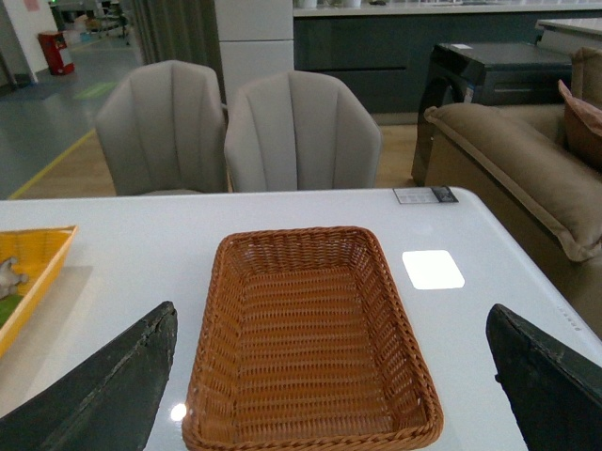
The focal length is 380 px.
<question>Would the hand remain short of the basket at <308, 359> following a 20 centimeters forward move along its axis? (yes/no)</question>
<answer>yes</answer>
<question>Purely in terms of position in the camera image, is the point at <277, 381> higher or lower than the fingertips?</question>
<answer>lower</answer>
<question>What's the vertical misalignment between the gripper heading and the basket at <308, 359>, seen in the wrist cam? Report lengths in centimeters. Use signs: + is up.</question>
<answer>-31</answer>
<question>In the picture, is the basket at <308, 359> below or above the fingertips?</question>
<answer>below</answer>
